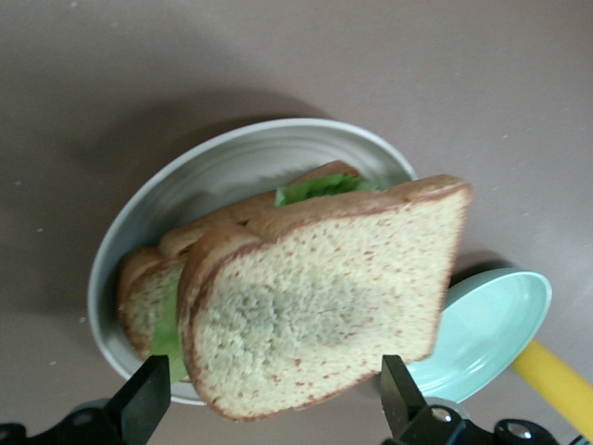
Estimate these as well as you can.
### Estimate how far from the lens the green lettuce leaf at pixel column 320, row 188 is.
Looking through the camera, the green lettuce leaf at pixel column 320, row 188 is about 0.182 metres away.

### If I drew a straight line from the surface at column 85, row 215 to the green lettuce leaf at pixel column 320, row 188, how long would it be?
Taking depth into account, the surface at column 85, row 215 and the green lettuce leaf at pixel column 320, row 188 are 0.115 metres apart.

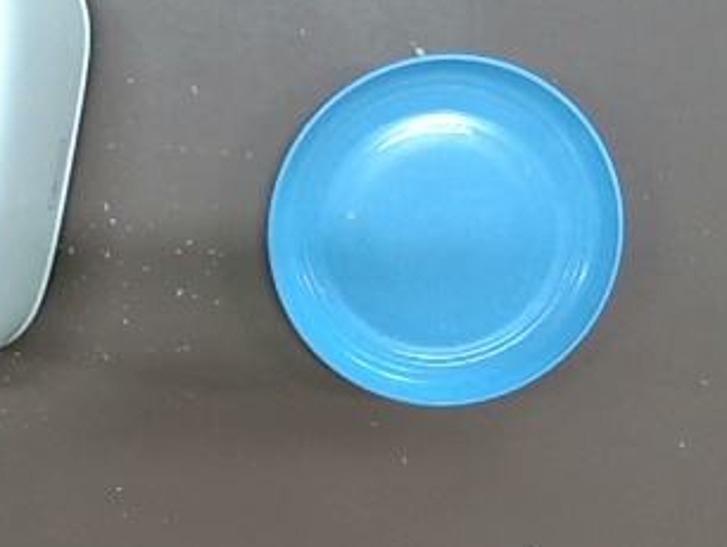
### Estimate how far from the lens the blue plate at pixel column 447, row 229 is.
Looking through the camera, the blue plate at pixel column 447, row 229 is about 0.536 metres away.

### If I drew a straight line from the surface at column 269, row 8 to the blue plate at pixel column 447, row 229, how long would it be?
Taking depth into account, the surface at column 269, row 8 and the blue plate at pixel column 447, row 229 are 0.161 metres apart.

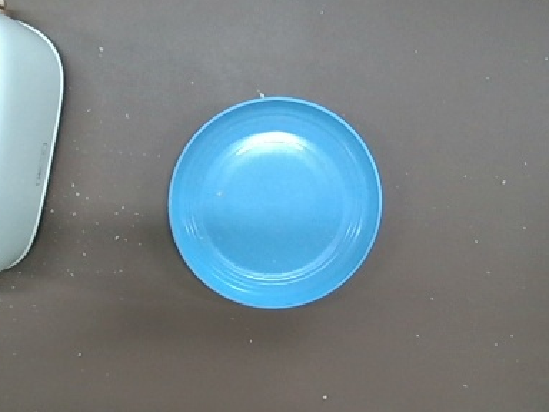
### Estimate how far from the lens the blue plate at pixel column 275, row 202 is.
Looking through the camera, the blue plate at pixel column 275, row 202 is about 0.536 metres away.

### If I drew a straight line from the blue plate at pixel column 275, row 202 to the white toaster at pixel column 7, row 165, how long would it be?
Taking depth into account, the blue plate at pixel column 275, row 202 and the white toaster at pixel column 7, row 165 are 0.247 metres apart.

